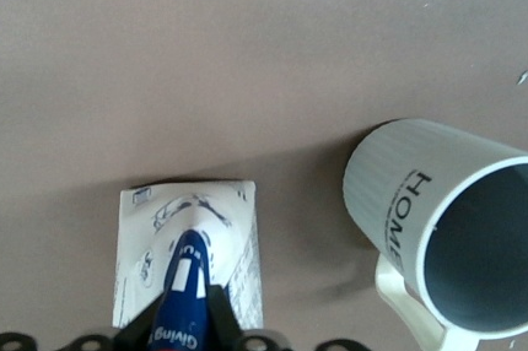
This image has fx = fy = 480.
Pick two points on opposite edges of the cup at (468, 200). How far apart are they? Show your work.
True size ~ 10.4 cm
Edge pixels: (435, 123), (525, 330)
Apparent size = sqrt((525 - 435)**2 + (330 - 123)**2) = 226 px
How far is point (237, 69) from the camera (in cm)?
25.9
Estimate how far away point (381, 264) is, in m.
0.28
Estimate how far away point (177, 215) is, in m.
0.19
